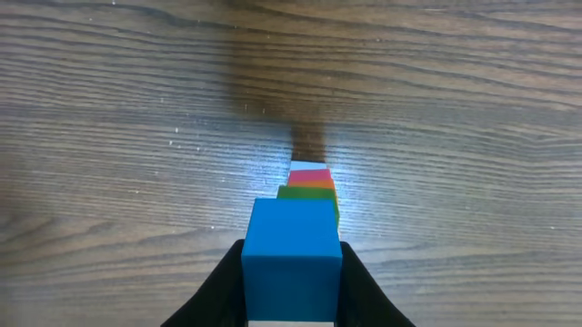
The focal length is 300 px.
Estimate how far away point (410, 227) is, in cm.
22.8
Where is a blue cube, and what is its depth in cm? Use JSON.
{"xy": [292, 250], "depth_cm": 7.9}
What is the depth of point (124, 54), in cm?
20.1
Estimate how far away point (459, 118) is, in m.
0.202
